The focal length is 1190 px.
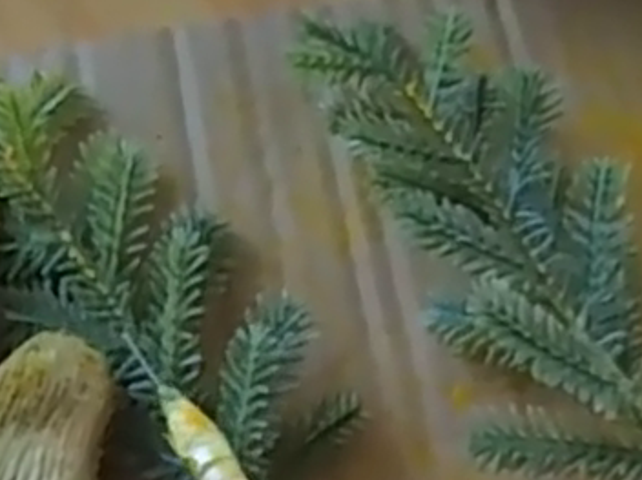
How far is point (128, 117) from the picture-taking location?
265mm

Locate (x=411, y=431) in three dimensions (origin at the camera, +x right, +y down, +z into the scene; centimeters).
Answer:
(1.8, 3.9, 24.2)

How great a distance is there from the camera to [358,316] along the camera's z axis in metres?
0.250

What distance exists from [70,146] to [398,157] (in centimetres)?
7.2

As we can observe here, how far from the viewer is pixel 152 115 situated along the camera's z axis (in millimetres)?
266

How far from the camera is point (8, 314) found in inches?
9.40

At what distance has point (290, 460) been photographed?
23.4cm

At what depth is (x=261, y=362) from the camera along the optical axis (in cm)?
22.3

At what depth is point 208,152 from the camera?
264mm

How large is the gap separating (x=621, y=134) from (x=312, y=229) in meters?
0.072

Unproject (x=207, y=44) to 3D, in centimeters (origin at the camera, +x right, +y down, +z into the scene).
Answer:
(-2.6, -4.5, 27.3)

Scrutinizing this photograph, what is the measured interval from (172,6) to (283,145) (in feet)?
0.159

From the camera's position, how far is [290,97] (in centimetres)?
26.8

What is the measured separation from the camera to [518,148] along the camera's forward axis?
23.9 cm

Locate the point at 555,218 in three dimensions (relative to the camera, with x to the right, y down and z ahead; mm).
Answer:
(47, -4, 238)

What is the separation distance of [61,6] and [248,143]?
0.060 m
